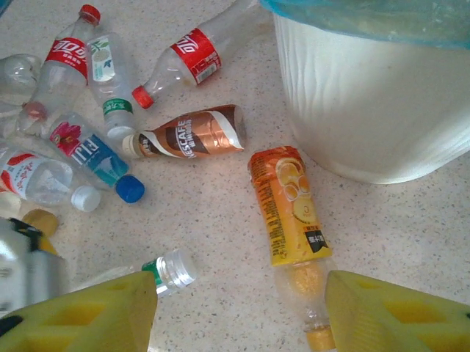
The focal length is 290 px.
After mirroring the image horizontally, which of the two has the smaller x coordinate, the orange bottle near (288,204) or the cola bottle near (180,62)?
the orange bottle

If a sideways scanning beam hits the brown bottle near (194,131) after the orange bottle near (288,204), is it travelling toward the right or left?
left

With x increasing rightward in the image, would sorting the list [the blue-capped bottle near (88,151), the brown bottle near (194,131)] by ascending x leave it unchanged?
yes

